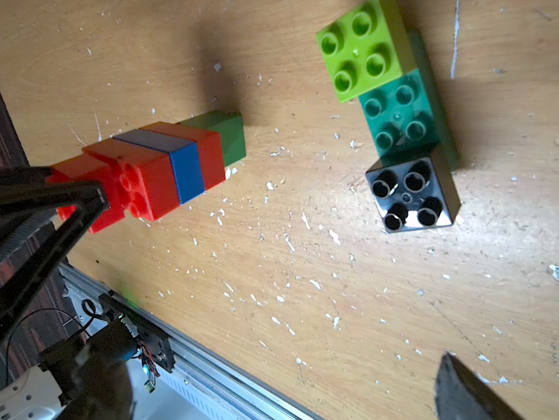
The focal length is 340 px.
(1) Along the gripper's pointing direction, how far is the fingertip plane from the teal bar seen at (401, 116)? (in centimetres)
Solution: ~9.3 centimetres
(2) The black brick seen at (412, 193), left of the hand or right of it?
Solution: Right
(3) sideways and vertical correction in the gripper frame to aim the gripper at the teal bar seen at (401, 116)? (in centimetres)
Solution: 5.8 centimetres right and 4.4 centimetres up
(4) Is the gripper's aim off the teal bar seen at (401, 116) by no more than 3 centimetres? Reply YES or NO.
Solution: NO
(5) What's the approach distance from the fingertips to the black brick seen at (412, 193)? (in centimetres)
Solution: ~7.0 centimetres
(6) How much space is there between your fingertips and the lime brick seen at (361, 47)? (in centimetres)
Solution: ~11.9 centimetres
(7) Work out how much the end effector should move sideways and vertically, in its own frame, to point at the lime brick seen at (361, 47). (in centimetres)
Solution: 3.4 centimetres right and 7.2 centimetres up
